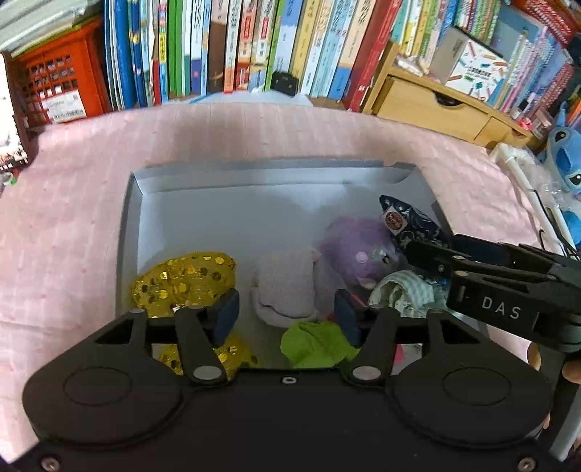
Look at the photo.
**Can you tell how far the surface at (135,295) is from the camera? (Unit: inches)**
6

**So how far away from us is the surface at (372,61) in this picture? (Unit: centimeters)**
31

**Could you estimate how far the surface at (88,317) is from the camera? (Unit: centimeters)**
17

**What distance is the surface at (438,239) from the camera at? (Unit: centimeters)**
20

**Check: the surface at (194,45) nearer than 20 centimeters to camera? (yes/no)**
No

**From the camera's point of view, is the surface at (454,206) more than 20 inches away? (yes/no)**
No

